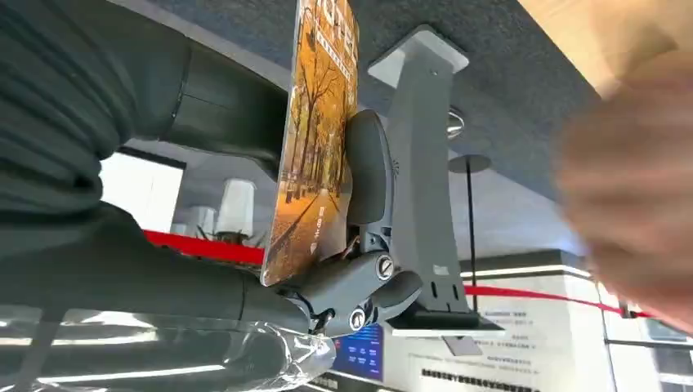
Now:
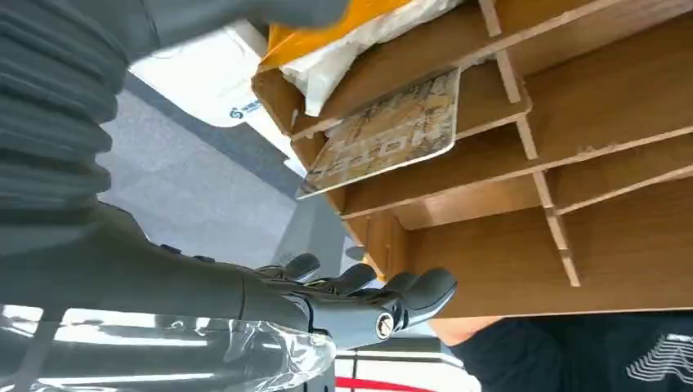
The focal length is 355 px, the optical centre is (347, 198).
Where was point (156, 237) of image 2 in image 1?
[261, 183]
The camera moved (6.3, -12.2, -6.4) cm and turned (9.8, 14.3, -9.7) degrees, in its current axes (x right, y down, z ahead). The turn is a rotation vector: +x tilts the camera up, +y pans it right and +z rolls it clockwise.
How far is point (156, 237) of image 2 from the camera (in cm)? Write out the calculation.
Same point in image 1: (261, 183)
Lens distortion: small
Without the rotation = (261, 183) rotated by (-9.8, -14.3, 9.7) degrees = (157, 222)
Shift in y = 222 − 237 = -15 px
Pixels from centre = 222 − 198 = 24 px
Depth = (focal length × move down − pixels from centre × move ahead) ÷ shift = (355 × (-12.2) − 24 × (-6.4)) ÷ (-15) = (-4331 − (-153.6)) ÷ (-15) = -4177.4 ÷ (-15) = 278.5 cm
